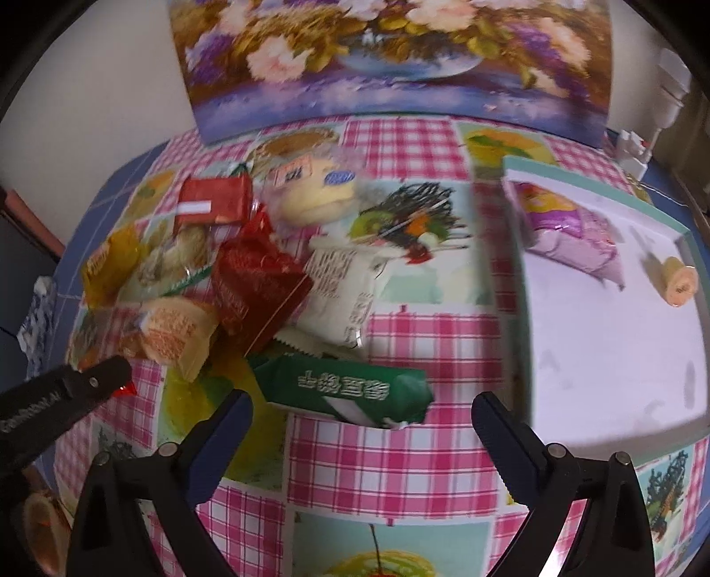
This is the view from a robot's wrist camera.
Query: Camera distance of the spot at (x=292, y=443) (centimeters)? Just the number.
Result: 14.2
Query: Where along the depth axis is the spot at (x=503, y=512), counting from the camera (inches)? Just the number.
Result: 4.2
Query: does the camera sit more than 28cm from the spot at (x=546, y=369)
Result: No.
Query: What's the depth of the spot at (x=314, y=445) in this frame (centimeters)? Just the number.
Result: 14.0
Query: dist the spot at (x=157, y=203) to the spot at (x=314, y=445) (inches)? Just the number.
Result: 14.0
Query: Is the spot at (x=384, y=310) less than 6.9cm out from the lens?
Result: No.
